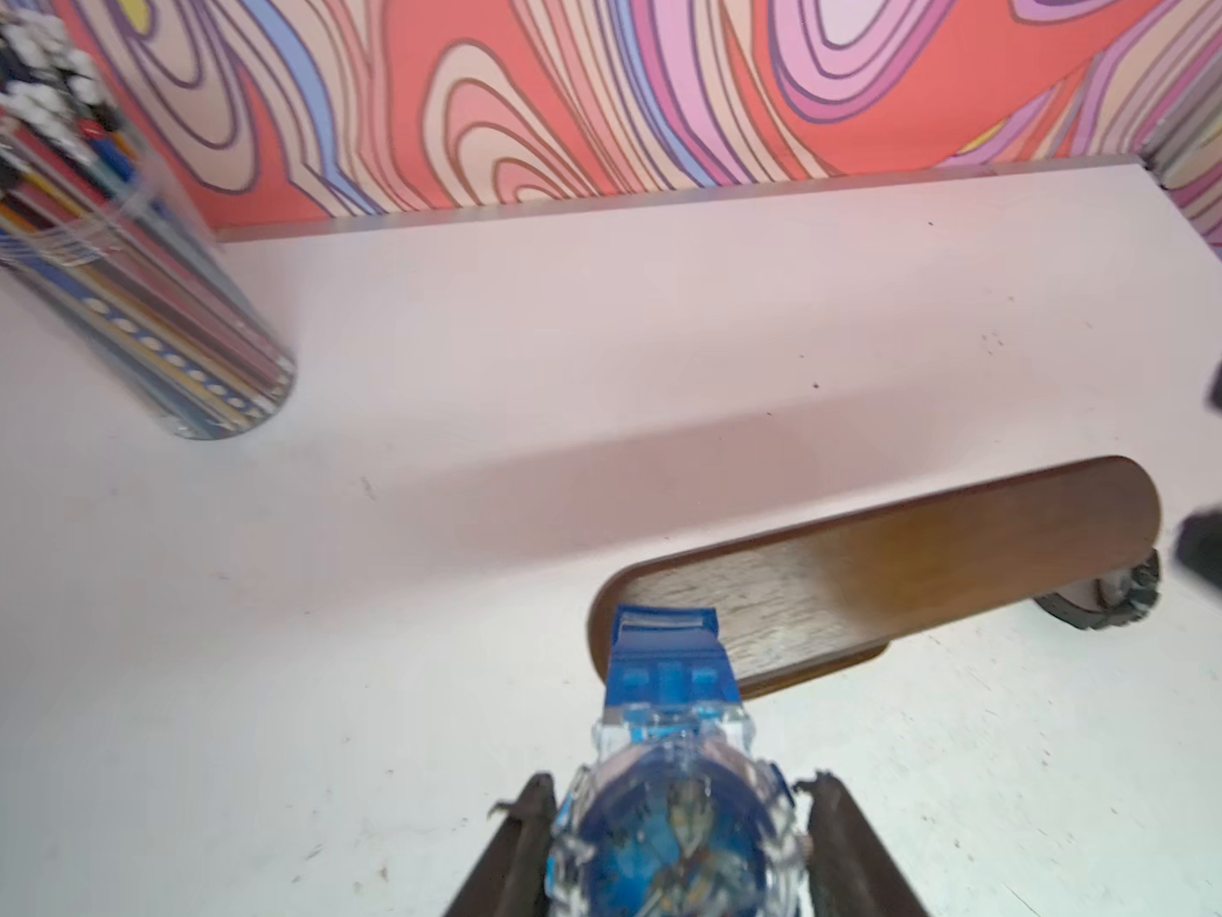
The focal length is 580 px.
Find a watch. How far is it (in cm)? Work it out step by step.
Location: (674, 868)
Endpoints: (562, 804), (796, 812)
Size in pixels = √((796 − 562)² + (812 − 804)²) = 234 px
Real size ≈ 3.3 cm
Depth = focal length × real size / size in pixels = 580 × 3.3 / 234 = 8.2 cm
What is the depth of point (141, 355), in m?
0.295
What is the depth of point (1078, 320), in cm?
52.1
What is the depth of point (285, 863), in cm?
27.7
